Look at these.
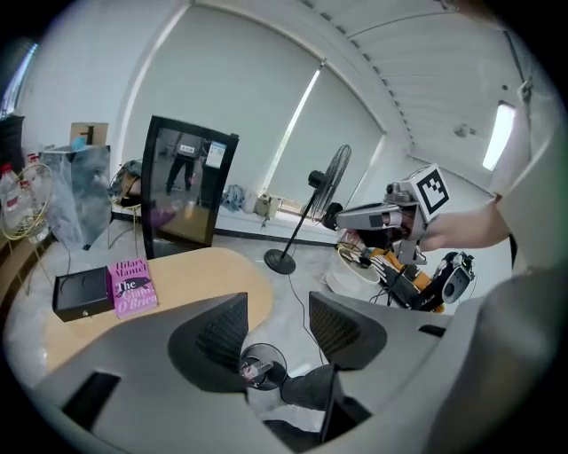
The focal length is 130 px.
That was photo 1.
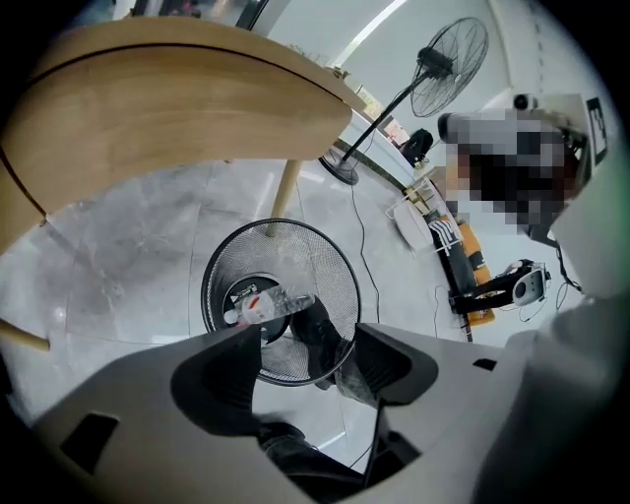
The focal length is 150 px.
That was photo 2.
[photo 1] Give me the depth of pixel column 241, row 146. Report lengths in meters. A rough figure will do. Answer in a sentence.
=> Pixel column 241, row 146 sits about 1.3 m away.
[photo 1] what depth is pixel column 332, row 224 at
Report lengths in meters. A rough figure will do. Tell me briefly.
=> Maybe 2.4 m.
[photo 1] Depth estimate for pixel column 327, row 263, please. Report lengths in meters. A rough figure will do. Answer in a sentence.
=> That's 2.0 m.
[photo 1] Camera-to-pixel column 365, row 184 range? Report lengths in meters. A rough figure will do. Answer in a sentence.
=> The depth is 2.3 m.
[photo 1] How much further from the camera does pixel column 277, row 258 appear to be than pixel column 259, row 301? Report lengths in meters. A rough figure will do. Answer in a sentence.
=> That's about 1.0 m.
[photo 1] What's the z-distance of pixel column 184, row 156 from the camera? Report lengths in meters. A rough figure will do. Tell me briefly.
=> Depth: 0.5 m.
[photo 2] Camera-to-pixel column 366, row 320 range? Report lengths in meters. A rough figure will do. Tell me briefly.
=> 0.6 m.
